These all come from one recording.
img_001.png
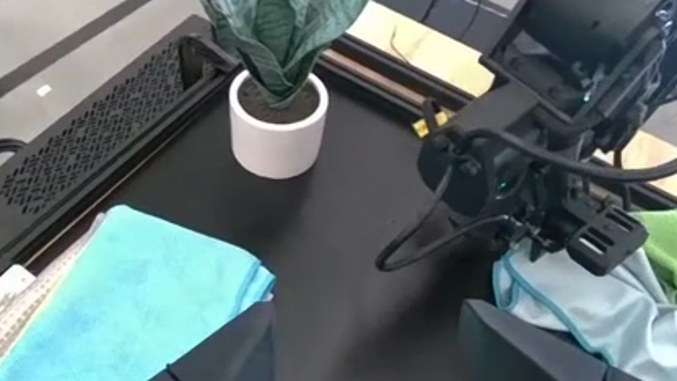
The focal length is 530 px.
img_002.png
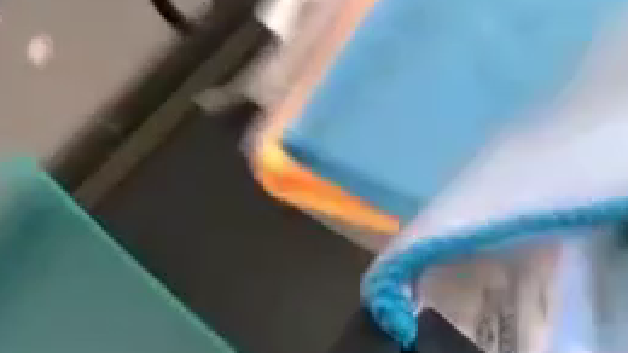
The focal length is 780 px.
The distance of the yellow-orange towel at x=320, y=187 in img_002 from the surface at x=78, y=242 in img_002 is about 5.5 in.
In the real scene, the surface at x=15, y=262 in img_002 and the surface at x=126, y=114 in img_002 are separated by 4.1 in, point to point.
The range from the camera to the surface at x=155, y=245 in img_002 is 17.0 in.
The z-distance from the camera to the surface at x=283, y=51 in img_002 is 18.0 in.
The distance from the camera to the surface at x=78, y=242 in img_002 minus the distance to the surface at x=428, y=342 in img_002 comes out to 13.3 in.
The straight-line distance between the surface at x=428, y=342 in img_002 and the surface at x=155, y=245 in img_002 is 14.0 in.
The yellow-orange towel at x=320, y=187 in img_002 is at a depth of 15.4 in.
